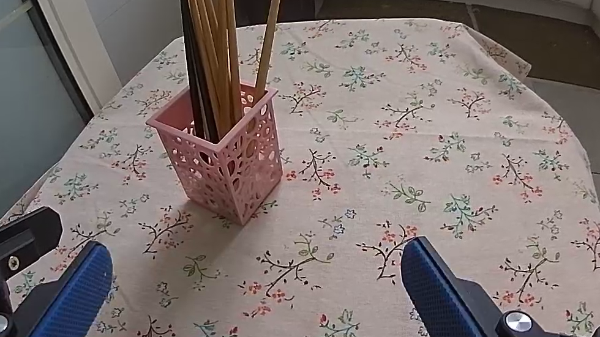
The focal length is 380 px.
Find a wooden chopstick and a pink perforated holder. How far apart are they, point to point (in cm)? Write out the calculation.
Wooden chopstick: pixel (269, 43), depth ≈ 28.0 cm
Pink perforated holder: pixel (231, 175), depth ≈ 28.6 cm
Gap across the image ≈ 10.5 cm
Depth gap = 28.6 - 28.0 = 0.6 cm
Distance = sqrt(gap across the image^2 + depth gap^2) = sqrt(10.5^2 + 0.6^2) = 10.5 cm
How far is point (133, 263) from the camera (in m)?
0.316
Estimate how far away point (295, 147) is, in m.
0.386
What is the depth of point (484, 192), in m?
0.298
